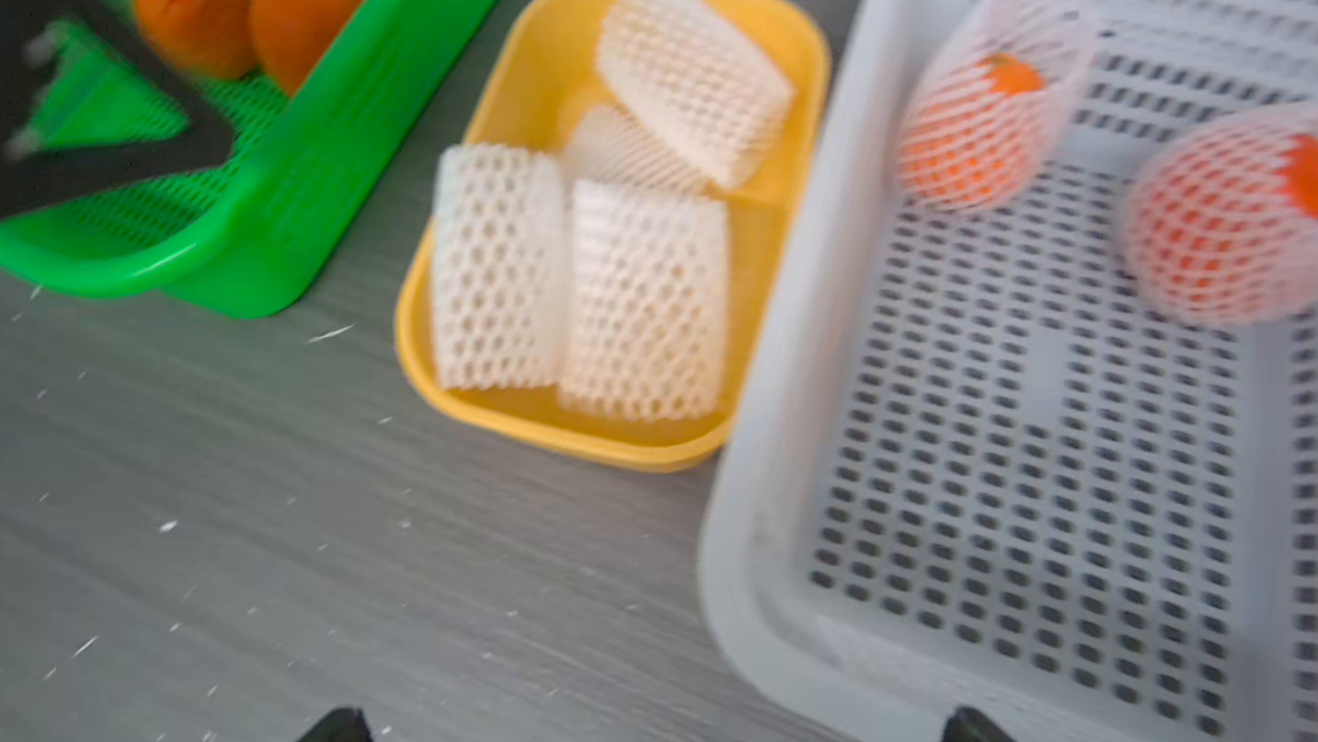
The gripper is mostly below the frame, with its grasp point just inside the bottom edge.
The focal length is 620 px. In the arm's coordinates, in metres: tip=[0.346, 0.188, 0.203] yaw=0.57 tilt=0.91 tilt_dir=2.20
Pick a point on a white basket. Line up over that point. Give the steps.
White basket: pixel (776, 399)
Going straight down, the gripper lands at: (701, 712)
Gap right in the picture ≈ 0.029 m
Gap up in the picture ≈ 0.088 m
Picture right, in the arm's axes = (cos(yaw), sin(yaw)) = (cos(0.57), sin(0.57)) = (0.842, 0.540)
Picture up, in the arm's axes = (-sin(yaw), cos(yaw)) = (-0.540, 0.842)
Move = gap right × picture right + gap up × picture up = 0.029 × (0.842, 0.540) + 0.088 × (-0.540, 0.842) = (-0.023, 0.090) m
Goal = tip + move = (0.346, 0.188) + (-0.023, 0.090) = (0.323, 0.278) m
Distance to move = √((-0.023)² + 0.090²) = 0.093 m
Lined up before moving (within 0.02 m)? 0.093 ≥ 0.02, so no
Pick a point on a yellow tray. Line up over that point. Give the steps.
Yellow tray: pixel (538, 67)
Going straight down, the gripper lands at: (701, 712)
Gap right in the picture ≈ -0.082 m
Gap up in the picture ≈ 0.296 m
Picture right, in the arm's axes = (cos(yaw), sin(yaw)) = (cos(0.57), sin(0.57)) = (0.842, 0.540)
Picture up, in the arm's axes = (-sin(yaw), cos(yaw)) = (-0.540, 0.842)
Move = gap right × picture right + gap up × picture up = -0.082 × (0.842, 0.540) + 0.296 × (-0.540, 0.842) = (-0.229, 0.205) m
Goal = tip + move = (0.346, 0.188) + (-0.229, 0.205) = (0.117, 0.393) m
Distance to move = √((-0.229)² + 0.205²) = 0.307 m
Lined up before moving (within 0.02 m)? 0.307 ≥ 0.02, so no
